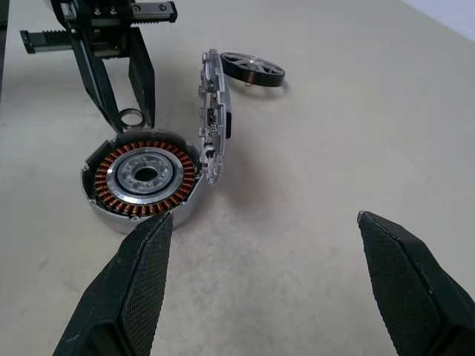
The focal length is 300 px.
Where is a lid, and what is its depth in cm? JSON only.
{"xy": [215, 85], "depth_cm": 16.8}
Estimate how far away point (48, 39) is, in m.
0.211
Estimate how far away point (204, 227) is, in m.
0.219
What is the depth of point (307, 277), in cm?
20.2
